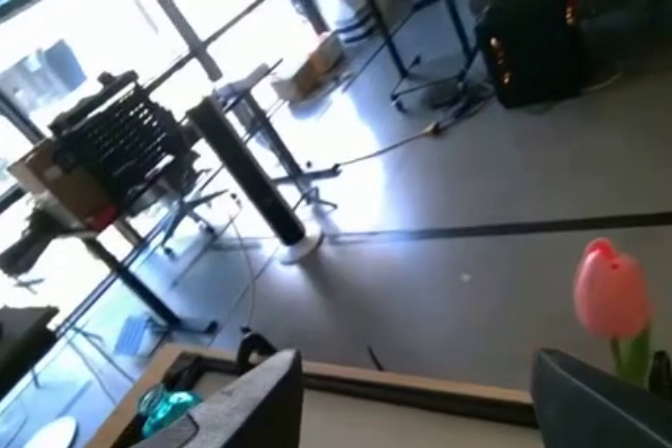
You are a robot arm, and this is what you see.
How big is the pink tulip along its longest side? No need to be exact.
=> 43mm
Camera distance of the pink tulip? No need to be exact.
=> 214mm
